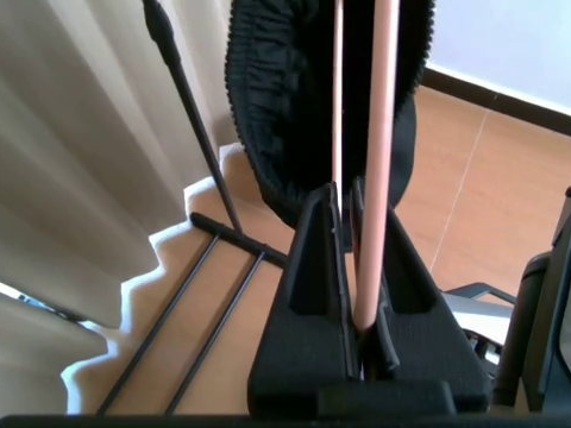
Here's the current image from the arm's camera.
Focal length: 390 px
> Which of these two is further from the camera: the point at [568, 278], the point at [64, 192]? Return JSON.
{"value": "point at [64, 192]"}
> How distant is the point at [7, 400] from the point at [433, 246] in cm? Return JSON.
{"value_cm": 116.7}
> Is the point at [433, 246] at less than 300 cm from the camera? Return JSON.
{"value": true}
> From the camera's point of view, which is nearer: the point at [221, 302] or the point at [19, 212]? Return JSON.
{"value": "point at [19, 212]"}
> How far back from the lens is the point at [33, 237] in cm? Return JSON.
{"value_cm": 84.1}
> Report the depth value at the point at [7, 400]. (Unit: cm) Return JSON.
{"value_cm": 89.0}
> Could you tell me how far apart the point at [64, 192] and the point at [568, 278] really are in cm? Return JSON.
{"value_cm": 85.8}
